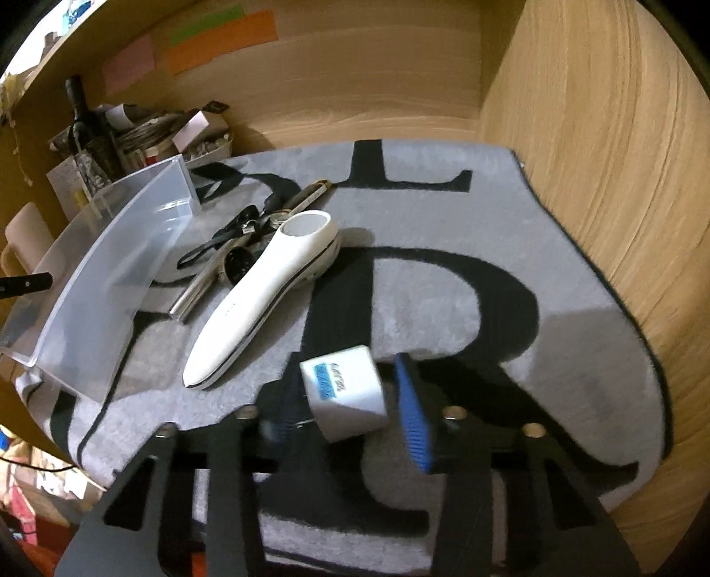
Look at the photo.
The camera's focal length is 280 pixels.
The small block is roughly 33 millimeters across.
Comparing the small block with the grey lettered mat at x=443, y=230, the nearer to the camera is the small block.
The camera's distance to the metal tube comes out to 184 millimeters.
